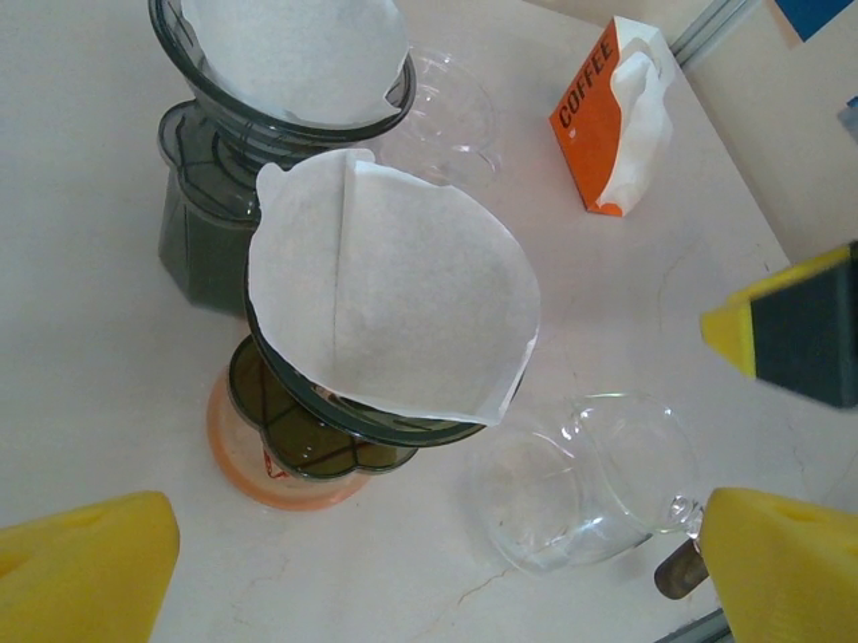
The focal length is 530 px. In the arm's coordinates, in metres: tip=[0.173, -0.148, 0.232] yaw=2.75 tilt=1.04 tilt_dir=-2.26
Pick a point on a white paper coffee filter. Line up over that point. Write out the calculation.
White paper coffee filter: at (317, 63)
Where the gripper would land: (243, 584)
Offset right in the picture ≈ -0.028 m, after correcting for the viewing angle (in raw pixels, the point is right of the landing spot)
Offset up in the picture ≈ 0.171 m
Picture right, in the arm's axes = (cos(yaw), sin(yaw)) = (cos(2.75), sin(2.75)) = (-0.924, 0.382)
Picture up, in the arm's axes = (-sin(yaw), cos(yaw)) = (-0.382, -0.924)
Move = offset right * picture right + offset up * picture up = -0.028 * (-0.924, 0.382) + 0.171 * (-0.382, -0.924) = (-0.039, -0.169) m
Target = tip + move = (0.173, -0.148) + (-0.039, -0.169) = (0.134, -0.317) m
Length of the move = sqrt((-0.039)^2 + (-0.169)^2) = 0.173 m
Lined up before moving (within 0.02 m)? 0.173 >= 0.02, so no
